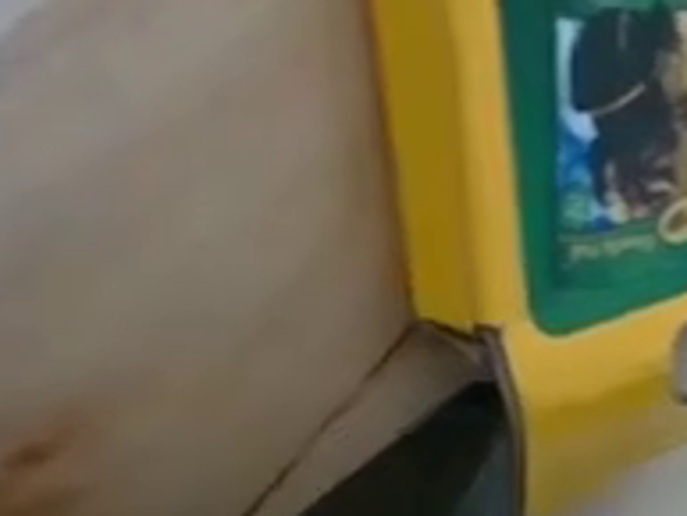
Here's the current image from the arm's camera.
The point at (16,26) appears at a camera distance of 3 inches.
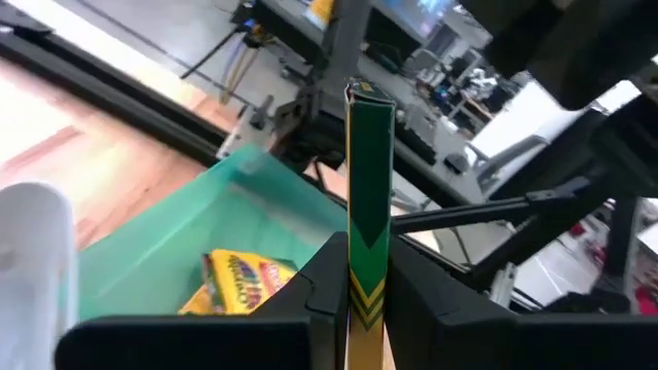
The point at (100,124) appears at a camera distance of 14 inches.
